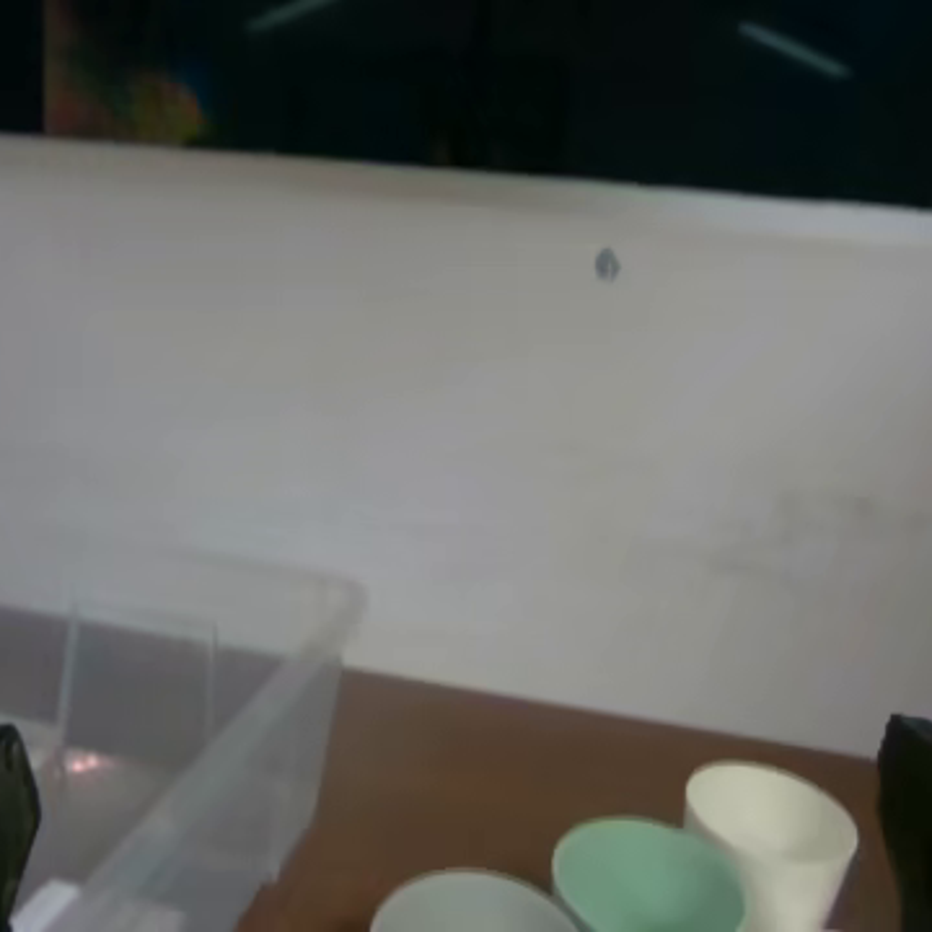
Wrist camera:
Compared with the fingertips, the container near [154, 651] sits off to the side by 7 in left.
To be level with the mint green bowl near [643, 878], the gripper must still advance 7 in.
Seen from the camera, the container near [154, 651] lies at a depth of 20 in.
With respect to the gripper tips, the lateral displacement of the mint green bowl is 3 in right.
Aligning the fingers with the mint green bowl, as seen in the wrist camera, takes a vertical move of 10 in down.
